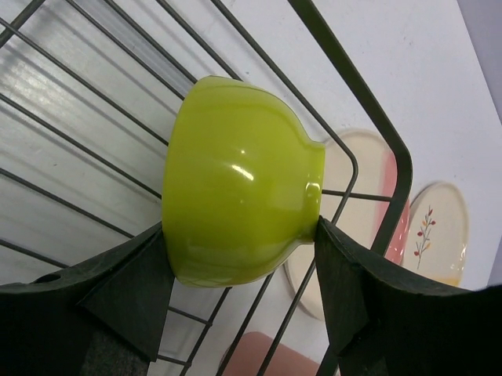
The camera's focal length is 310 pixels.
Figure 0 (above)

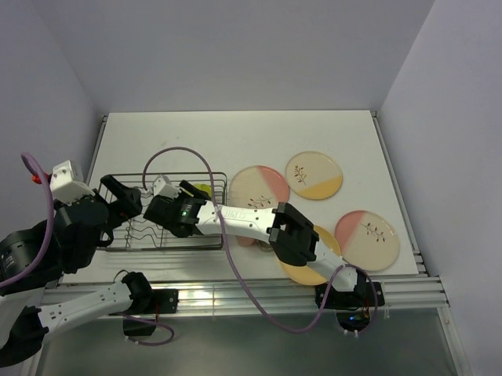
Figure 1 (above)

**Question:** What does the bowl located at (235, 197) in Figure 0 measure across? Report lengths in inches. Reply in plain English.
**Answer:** My estimate is 2.7 in.

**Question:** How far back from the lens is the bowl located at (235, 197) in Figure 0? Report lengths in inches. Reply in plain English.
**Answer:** About 4.5 in.

